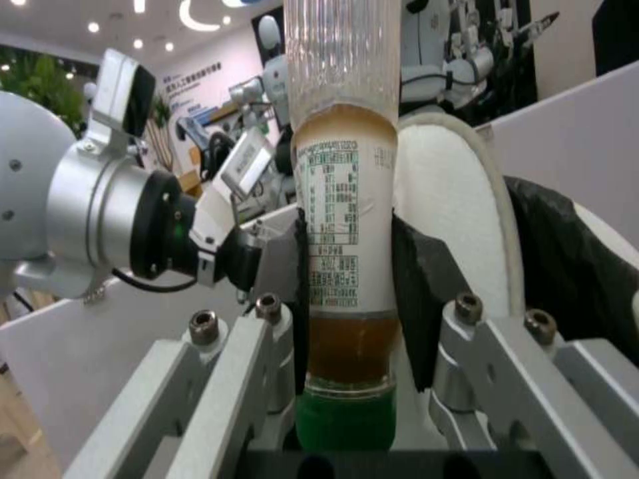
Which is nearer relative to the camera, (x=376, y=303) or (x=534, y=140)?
(x=376, y=303)

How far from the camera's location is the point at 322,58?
0.12 m

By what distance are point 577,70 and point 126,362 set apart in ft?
5.85

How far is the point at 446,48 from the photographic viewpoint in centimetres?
97.7

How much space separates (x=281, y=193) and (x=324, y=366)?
6.877 feet

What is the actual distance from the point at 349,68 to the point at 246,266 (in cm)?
17.9

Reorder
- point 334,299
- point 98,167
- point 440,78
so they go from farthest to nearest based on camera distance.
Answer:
point 440,78 → point 98,167 → point 334,299

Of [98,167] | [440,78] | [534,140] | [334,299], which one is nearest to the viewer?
[334,299]

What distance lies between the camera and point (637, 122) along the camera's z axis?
1.694 ft

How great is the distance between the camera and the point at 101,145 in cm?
25.0

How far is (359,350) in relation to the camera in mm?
112

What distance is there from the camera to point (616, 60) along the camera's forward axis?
1143 millimetres

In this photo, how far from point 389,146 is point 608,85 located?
0.59m

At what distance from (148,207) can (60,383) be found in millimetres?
516

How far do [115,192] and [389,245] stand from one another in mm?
229

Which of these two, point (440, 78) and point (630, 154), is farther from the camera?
point (440, 78)

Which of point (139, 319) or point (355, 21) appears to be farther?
point (139, 319)

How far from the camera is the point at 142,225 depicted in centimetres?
25.1

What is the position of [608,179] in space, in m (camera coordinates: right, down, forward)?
(0.481, -0.077, 0.537)

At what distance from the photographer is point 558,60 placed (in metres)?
1.46

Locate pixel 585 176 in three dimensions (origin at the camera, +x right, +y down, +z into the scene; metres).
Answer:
(0.443, -0.081, 0.536)

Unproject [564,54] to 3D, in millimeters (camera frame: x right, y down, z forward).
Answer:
(1077, -617, 1416)

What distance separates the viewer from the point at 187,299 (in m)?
0.57
